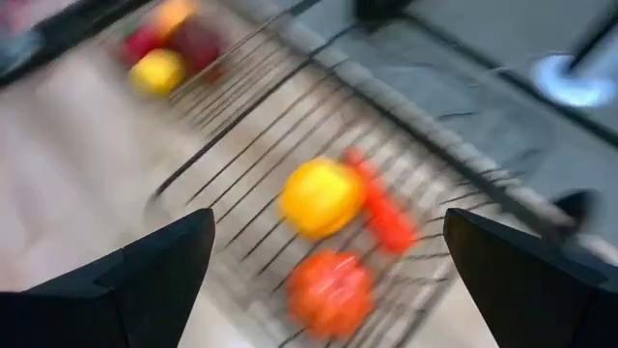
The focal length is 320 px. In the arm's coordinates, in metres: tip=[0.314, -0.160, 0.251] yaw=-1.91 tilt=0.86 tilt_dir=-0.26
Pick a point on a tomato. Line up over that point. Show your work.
Tomato: pixel (329, 283)
Going straight down, the gripper lands at: (340, 297)
Gap right in the picture: about -0.010 m
Gap up in the picture: about 0.012 m
Picture right, in the arm's axes = (cos(yaw), sin(yaw)) = (cos(-1.91), sin(-1.91)) = (-0.333, -0.943)
Picture up, in the arm's axes = (-sin(yaw), cos(yaw)) = (0.943, -0.333)
Move = gap right * picture right + gap up * picture up = -0.010 * (-0.333, -0.943) + 0.012 * (0.943, -0.333) = (0.015, 0.005) m
New position = tip + move = (0.314, -0.160) + (0.015, 0.005) = (0.329, -0.155) m
Distance to move = sqrt(0.015^2 + 0.005^2) = 0.016 m
Lined up already (within 0.02 m)? 0.016 < 0.02, so yes
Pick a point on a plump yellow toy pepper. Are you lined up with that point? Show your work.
Plump yellow toy pepper: pixel (157, 72)
Going straight down, the gripper lands at: (340, 297)
Gap right in the picture: about -0.238 m
Gap up in the picture: about 0.293 m
Picture right, in the arm's axes = (cos(yaw), sin(yaw)) = (cos(-1.91), sin(-1.91)) = (-0.333, -0.943)
Picture up, in the arm's axes = (-sin(yaw), cos(yaw)) = (0.943, -0.333)
Move = gap right * picture right + gap up * picture up = -0.238 * (-0.333, -0.943) + 0.293 * (0.943, -0.333) = (0.356, 0.127) m
New position = tip + move = (0.314, -0.160) + (0.356, 0.127) = (0.670, -0.033) m
Distance to move = sqrt(0.356^2 + 0.127^2) = 0.378 m
Lined up (within 0.02 m)? 0.378 >= 0.02, so no
